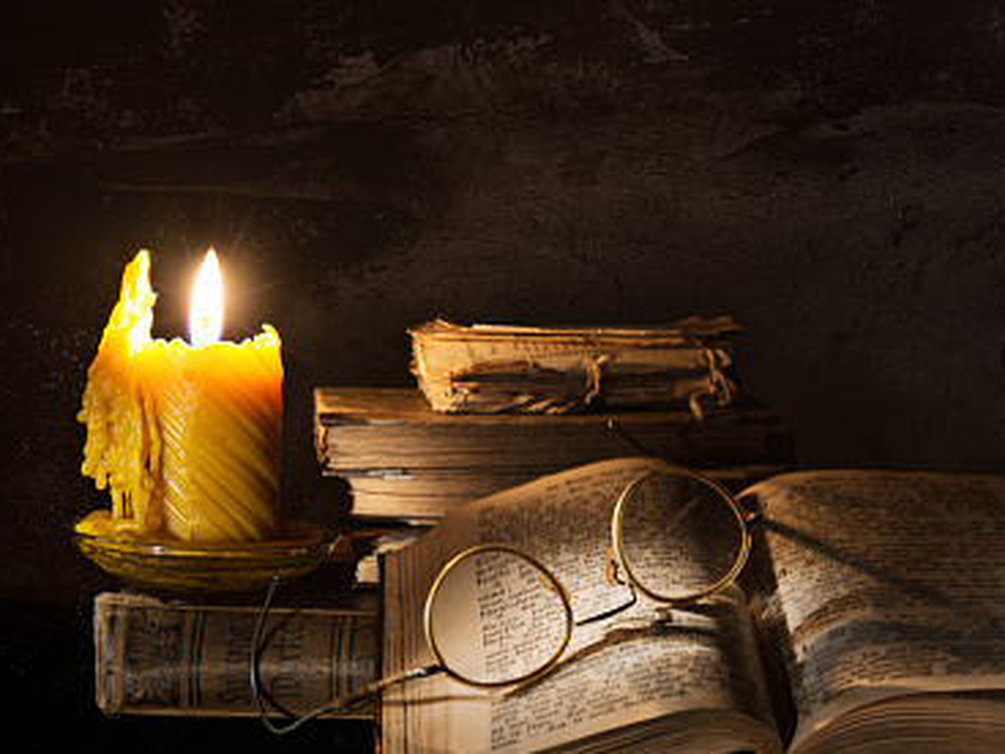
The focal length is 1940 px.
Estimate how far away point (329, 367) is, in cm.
77.8
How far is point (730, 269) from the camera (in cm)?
78.9
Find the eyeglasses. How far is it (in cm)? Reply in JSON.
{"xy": [536, 610], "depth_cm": 57.6}
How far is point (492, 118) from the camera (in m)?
0.765
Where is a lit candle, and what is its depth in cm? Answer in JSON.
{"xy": [184, 422], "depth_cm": 59.2}
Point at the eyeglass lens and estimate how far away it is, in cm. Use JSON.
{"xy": [498, 618], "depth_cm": 57.6}
